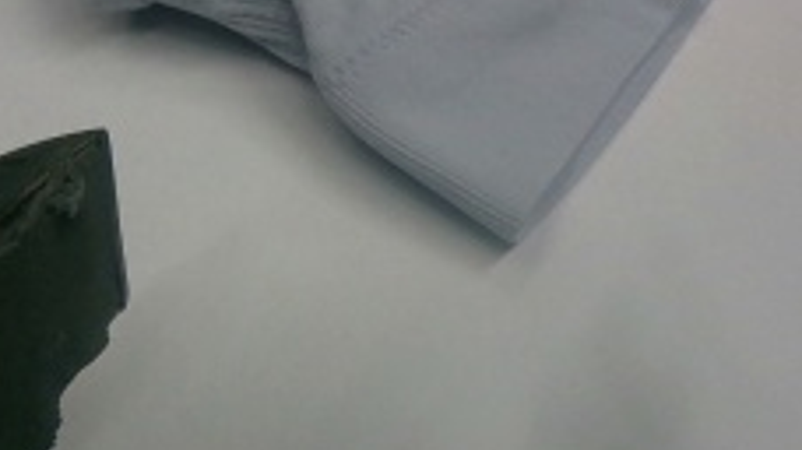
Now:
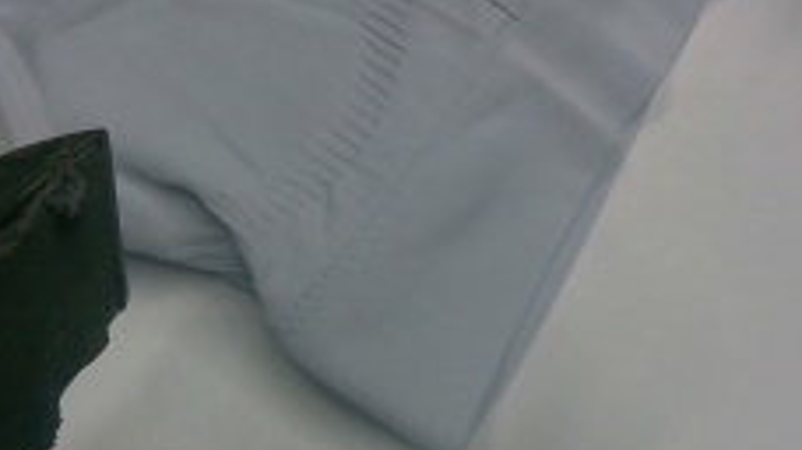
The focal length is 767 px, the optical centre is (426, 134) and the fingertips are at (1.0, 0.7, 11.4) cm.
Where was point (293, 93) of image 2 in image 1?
out of view
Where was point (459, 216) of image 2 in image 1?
[530, 18]
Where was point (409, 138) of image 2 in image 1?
out of view
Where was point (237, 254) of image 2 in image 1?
[286, 5]
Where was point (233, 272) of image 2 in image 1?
[278, 38]
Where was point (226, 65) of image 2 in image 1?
out of view
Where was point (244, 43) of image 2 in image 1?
out of view
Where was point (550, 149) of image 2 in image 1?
out of view
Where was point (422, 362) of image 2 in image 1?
[484, 142]
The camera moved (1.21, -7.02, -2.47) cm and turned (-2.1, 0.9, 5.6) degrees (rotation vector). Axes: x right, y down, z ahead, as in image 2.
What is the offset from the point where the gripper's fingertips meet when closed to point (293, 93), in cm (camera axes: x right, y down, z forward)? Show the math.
In image 1: out of view, so can't triangulate
Depth by eye ≈ 25.8 cm
Right of the camera = (x − centre x) × depth / focal length = (293 − 426) × 25.8 / 767 = -4.5 cm
Down from the camera = (y − centre y) × depth / focal length = (93 − 134) × 25.8 / 767 = -1.4 cm
From the fingertips = (right, down, depth) − fingertips = (-4.5, -1.4, 25.8) − (1.0, 0.7, 11.4) = (-5.5, -2.1, 14.4) cm
Would the fingertips close on that exact spot? no
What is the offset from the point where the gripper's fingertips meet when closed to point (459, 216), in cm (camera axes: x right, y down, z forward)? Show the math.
In image 1: (530, 18)
Lens distortion: small
With the camera's turn undone = (530, 18) rotated by (2.1, -0.9, -5.6) degrees = (505, -20)
Parallax in y = -20 − 216 = -236 px
Pixels from centre = -20 − 134 = -154 px
Depth = (focal length × move down − pixels from centre × move ahead) / parallax = (767 × (-7.02) − (-154) × (-2.47)) / (-236) = (-5384.34 − 380.38) / (-236) = -5764.72 / (-236) = 24.4 cm
Right of the camera = (x − centre x) × depth / focal length = (459 − 426) × 24.4 / 767 = 1.0 cm
Down from the camera = (y − centre y) × depth / focal length = (216 − 134) × 24.4 / 767 = 2.6 cm
From the fingertips = (right, down, depth) − fingertips = (1.0, 2.6, 24.4) − (1.0, 0.7, 11.4) = (0.0, 1.9, 13.0) cm
Would the fingertips close on that exact spot? no
